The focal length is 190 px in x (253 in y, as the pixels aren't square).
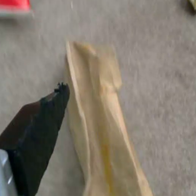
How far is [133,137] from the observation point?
0.257m

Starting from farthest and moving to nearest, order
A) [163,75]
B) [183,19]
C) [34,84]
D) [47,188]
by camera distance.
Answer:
1. [183,19]
2. [163,75]
3. [34,84]
4. [47,188]

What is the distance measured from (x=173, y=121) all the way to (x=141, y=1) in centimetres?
20.1

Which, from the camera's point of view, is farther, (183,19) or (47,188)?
(183,19)

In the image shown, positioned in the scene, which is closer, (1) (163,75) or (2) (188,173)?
(2) (188,173)

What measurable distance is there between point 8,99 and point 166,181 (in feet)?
0.711

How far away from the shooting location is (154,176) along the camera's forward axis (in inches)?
9.58

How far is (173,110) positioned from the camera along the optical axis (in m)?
0.289

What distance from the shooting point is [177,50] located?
1.125 ft

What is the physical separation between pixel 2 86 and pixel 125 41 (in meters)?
0.190

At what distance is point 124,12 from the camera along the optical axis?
0.345 meters

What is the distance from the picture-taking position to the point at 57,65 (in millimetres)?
272

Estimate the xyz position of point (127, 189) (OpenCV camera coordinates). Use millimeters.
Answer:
(33, 75, 201)

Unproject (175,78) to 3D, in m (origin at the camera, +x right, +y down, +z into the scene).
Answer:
(0.140, -0.027, 0.316)

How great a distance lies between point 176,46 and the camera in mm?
347

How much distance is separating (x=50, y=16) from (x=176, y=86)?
0.744 feet

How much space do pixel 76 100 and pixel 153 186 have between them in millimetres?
131

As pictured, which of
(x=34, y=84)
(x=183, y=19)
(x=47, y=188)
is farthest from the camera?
(x=183, y=19)

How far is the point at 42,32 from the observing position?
0.286 m

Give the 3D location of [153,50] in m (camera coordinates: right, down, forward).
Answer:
(0.103, -0.067, 0.328)

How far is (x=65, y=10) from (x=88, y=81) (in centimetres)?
12.9

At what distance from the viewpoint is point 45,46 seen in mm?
279
